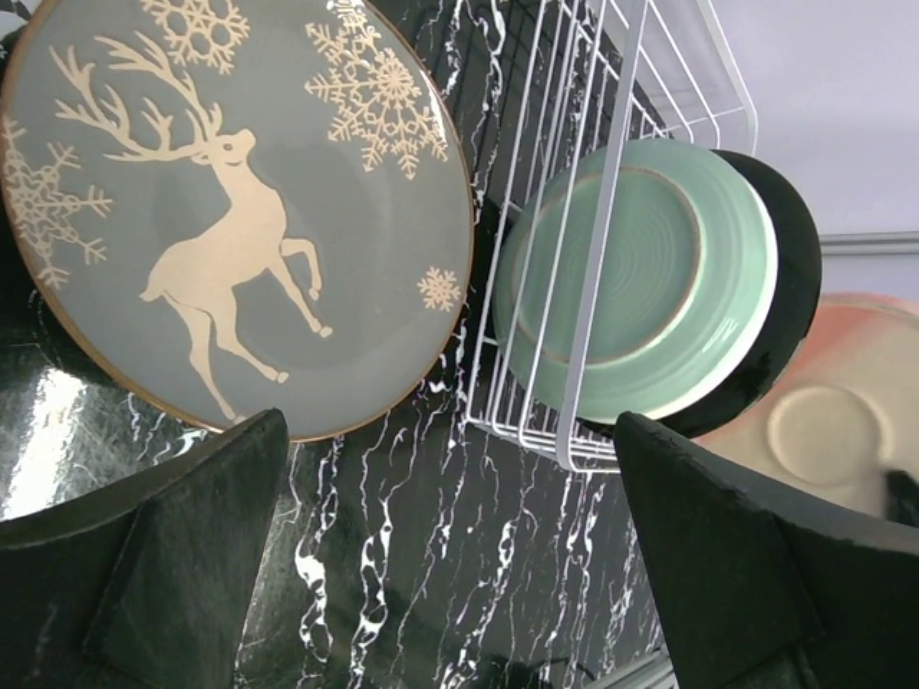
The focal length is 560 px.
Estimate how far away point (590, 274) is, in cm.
35.1
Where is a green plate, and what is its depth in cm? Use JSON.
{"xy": [687, 286], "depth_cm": 32.9}
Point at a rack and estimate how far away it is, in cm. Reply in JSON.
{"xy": [675, 85], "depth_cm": 61.8}
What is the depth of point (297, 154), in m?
0.260
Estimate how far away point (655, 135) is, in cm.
66.5
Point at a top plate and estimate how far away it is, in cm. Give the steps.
Pixel: (237, 180)
Opposite edges: (12, 219), (471, 219)
Apparent span = 471 - 12 = 459 px
True span: about 21.0 cm
Depth = focal length * true span / apparent span = 560 * 21.0 / 459 = 25.6 cm
